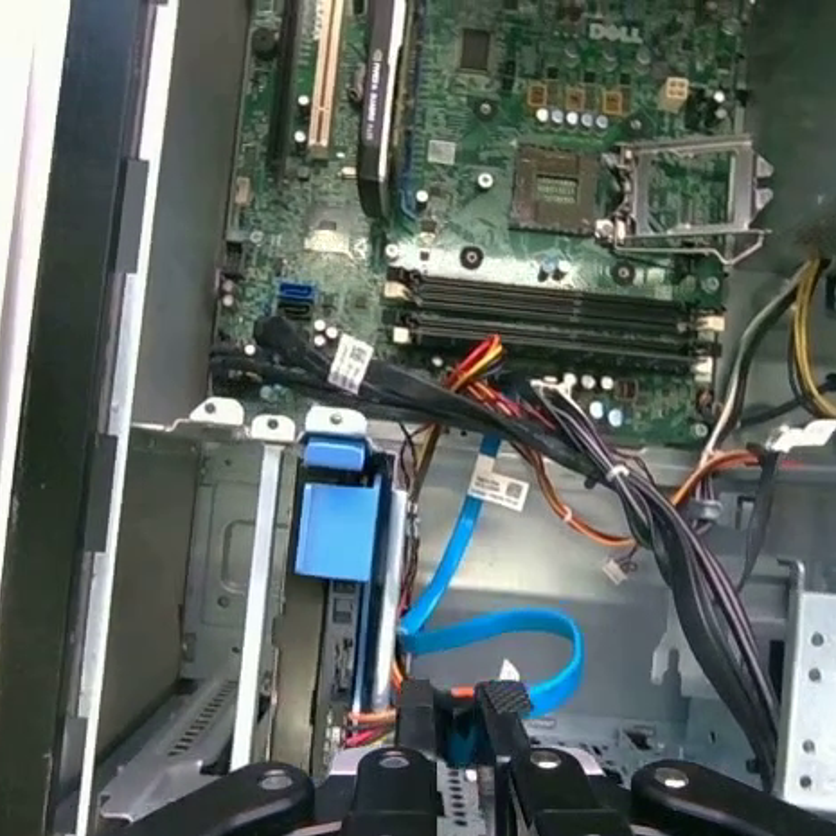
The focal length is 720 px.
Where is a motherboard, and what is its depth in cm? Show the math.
Location: (533, 171)
Opposite edges: (234, 160), (756, 231)
Size in pixels = √((756 - 234)² + (231 - 160)²) = 527 px
Actual size ≈ 24.9 cm
Depth = focal length · actual size / size in pixels = 720 · 24.9 / 527 = 34.0 cm
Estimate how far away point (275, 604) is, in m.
0.211
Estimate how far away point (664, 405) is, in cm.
34.7
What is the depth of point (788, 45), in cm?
32.3
